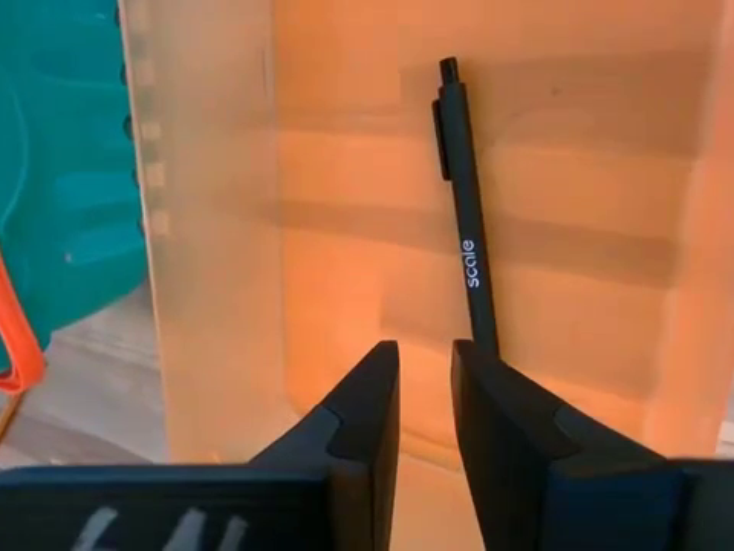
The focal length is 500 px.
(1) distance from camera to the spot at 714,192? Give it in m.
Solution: 0.156 metres
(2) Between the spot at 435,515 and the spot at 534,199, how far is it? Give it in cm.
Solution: 15.7 centimetres
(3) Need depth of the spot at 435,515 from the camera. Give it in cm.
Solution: 23.7 centimetres
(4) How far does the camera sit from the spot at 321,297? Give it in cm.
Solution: 23.7 centimetres
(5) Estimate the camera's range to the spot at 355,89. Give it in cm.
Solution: 20.4 centimetres
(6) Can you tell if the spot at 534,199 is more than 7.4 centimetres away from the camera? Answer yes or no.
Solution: Yes
